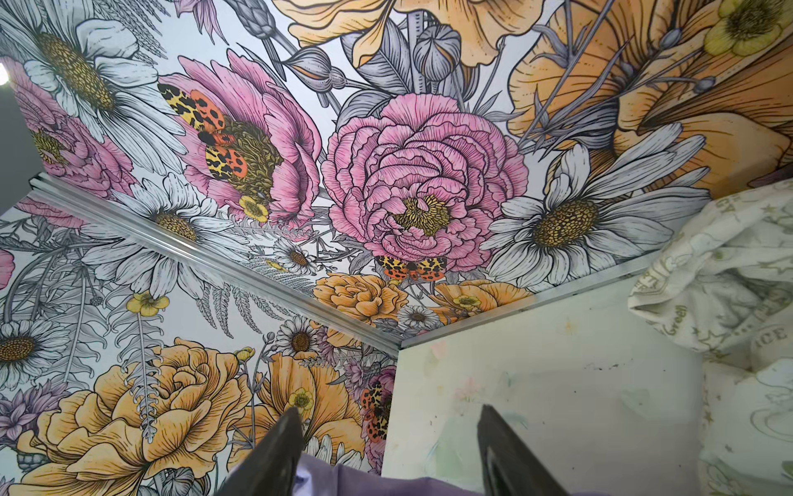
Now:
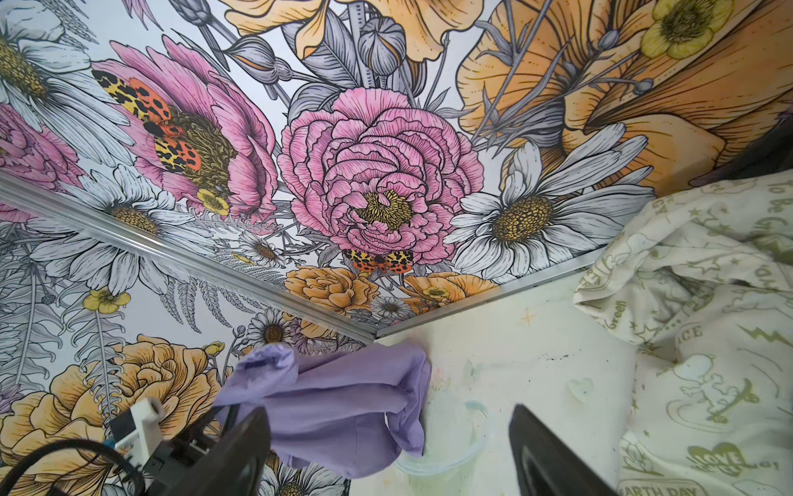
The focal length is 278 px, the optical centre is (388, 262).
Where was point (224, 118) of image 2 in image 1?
[275, 126]
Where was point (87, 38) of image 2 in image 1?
[158, 54]
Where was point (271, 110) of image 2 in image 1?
[321, 117]
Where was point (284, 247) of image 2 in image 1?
[317, 254]
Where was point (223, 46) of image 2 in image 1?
[283, 57]
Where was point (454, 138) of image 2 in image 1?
[501, 142]
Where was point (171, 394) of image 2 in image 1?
[204, 397]
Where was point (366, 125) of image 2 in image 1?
[412, 131]
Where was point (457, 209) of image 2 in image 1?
[497, 214]
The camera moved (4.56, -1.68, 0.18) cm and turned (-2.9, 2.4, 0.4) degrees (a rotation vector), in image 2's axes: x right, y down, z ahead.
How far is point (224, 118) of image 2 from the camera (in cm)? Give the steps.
In image 1: (275, 126)
Lens distortion: small, but non-square pixels can throw off triangulation
Depth ≈ 39.3 cm
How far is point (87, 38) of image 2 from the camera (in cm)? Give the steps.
In image 1: (158, 54)
Lens distortion: small, but non-square pixels can throw off triangulation
Depth ≈ 33.6 cm
